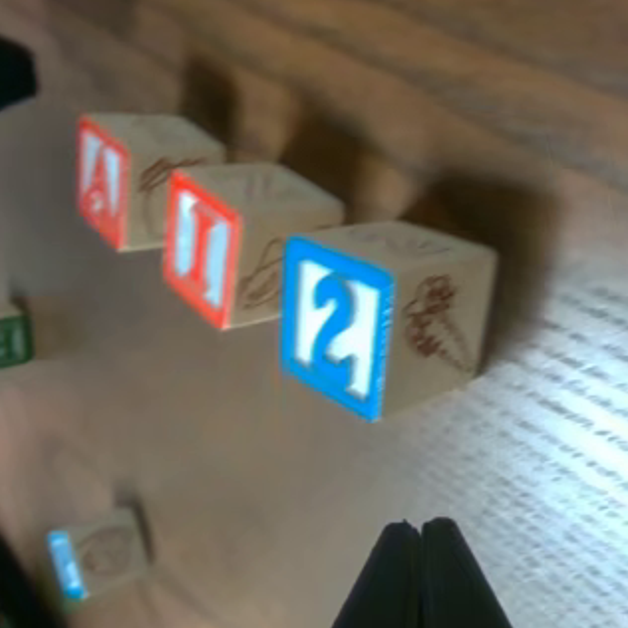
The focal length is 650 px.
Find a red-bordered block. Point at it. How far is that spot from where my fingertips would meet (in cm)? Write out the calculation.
Where the fingertips would meet: at (410, 569), depth ≈ 9.5 cm
Red-bordered block: at (102, 154), depth ≈ 17.5 cm
Forward = object depth − fingertip depth = 17.5 − 9.5 = 8.0 cm
Right of the fingertips ≈ -8.4 cm
Down from the fingertips ≈ -8.4 cm
Total distance = √(forward² + right² + down²) = √(8.0² + (-8.4)² + (-8.4)²) = 14.3 cm
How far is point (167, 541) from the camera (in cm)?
27.8
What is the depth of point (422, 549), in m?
0.083
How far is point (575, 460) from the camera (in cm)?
12.7
